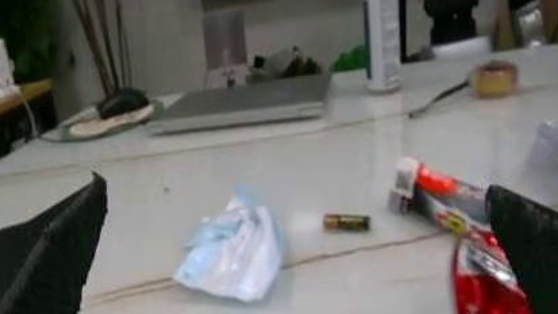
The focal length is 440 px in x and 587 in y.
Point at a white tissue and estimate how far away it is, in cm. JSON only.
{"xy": [234, 252], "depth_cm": 38.7}
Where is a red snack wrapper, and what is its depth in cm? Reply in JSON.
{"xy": [483, 299], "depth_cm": 23.6}
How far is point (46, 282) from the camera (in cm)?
8.6
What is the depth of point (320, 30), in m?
2.402
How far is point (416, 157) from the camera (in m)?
0.495
